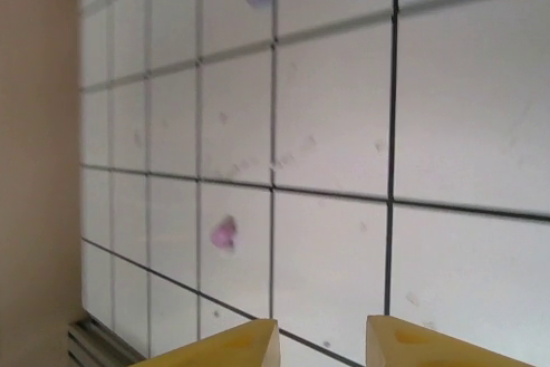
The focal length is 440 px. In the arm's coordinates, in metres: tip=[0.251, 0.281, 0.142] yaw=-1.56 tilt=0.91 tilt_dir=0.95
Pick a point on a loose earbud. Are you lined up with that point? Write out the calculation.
Loose earbud: at (225, 231)
Where the gripper would land if lowered vertically: (547, 259)
Error right in the image ≈ -0.230 m
Error up in the image ≈ -0.001 m
Image right, in the arm's axes = (cos(yaw), sin(yaw)) = (cos(-1.56), sin(-1.56)) = (0.011, -1.000)
Image up, in the arm's axes = (-sin(yaw), cos(yaw)) = (1.000, 0.011)
Move = error right * image right + error up * image up = -0.230 * (0.011, -1.000) + (-0.001) * (1.000, 0.011) = (-0.004, 0.230) m
Goal = tip + move = (0.251, 0.281) + (-0.004, 0.230) = (0.247, 0.511) m
Distance to move = sqrt((-0.004)^2 + 0.230^2) = 0.230 m
Lined up (within 0.02 m)? 0.230 >= 0.02, so no
